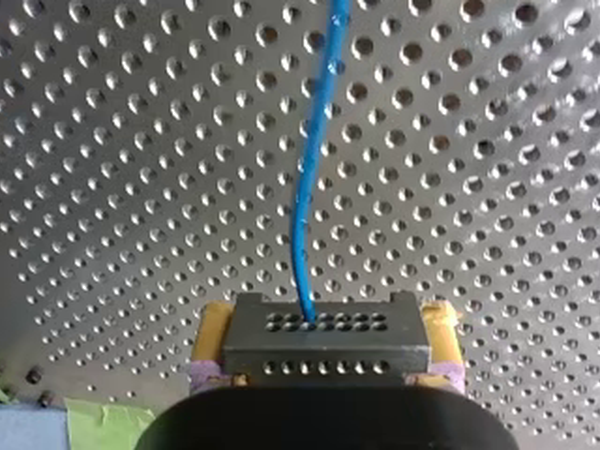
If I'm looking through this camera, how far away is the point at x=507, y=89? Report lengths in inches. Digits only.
9.2

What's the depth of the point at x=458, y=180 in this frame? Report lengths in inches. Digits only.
10.4

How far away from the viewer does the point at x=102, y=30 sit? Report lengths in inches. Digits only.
9.7

